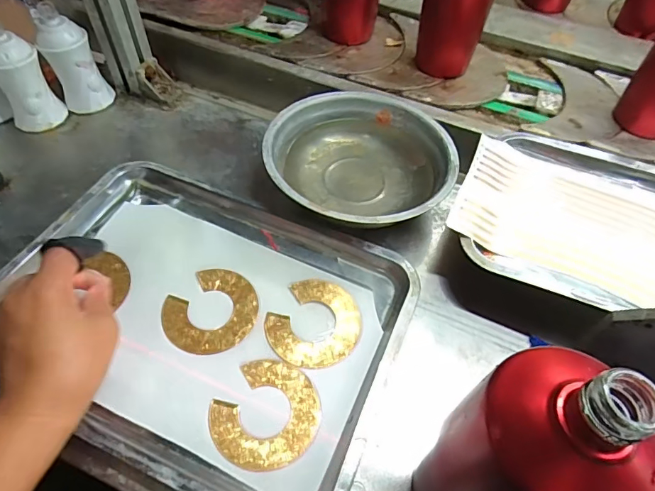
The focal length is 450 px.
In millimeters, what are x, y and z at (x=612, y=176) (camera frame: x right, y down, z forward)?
(310, -75, 488)

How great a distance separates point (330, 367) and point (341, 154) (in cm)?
25.9

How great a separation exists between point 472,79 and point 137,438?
1.910ft

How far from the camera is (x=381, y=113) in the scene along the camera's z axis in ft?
1.773

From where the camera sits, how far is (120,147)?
0.538 metres

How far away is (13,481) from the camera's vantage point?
256 millimetres

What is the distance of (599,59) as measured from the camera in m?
0.668

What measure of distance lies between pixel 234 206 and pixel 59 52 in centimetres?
27.9

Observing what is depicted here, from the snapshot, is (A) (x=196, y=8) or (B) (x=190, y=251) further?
(A) (x=196, y=8)

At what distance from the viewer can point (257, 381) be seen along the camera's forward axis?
370 mm

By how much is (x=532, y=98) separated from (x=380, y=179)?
272 millimetres

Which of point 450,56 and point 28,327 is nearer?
point 28,327

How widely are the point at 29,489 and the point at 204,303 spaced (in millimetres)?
185

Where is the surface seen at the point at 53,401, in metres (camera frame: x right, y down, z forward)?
(-0.171, 0.098, 0.280)

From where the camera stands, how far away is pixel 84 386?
295 millimetres

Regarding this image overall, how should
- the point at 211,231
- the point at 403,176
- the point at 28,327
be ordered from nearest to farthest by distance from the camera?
the point at 28,327, the point at 211,231, the point at 403,176

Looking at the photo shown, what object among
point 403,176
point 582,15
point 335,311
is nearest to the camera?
point 335,311

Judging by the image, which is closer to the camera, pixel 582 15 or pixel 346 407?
pixel 346 407

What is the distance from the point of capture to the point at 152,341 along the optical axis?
0.383 m

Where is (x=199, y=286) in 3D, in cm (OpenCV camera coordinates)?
(-12.0, 3.8, 42.2)

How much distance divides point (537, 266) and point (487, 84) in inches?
12.74

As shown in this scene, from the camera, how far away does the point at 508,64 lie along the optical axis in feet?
2.166

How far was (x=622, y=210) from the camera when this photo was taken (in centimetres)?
46.6
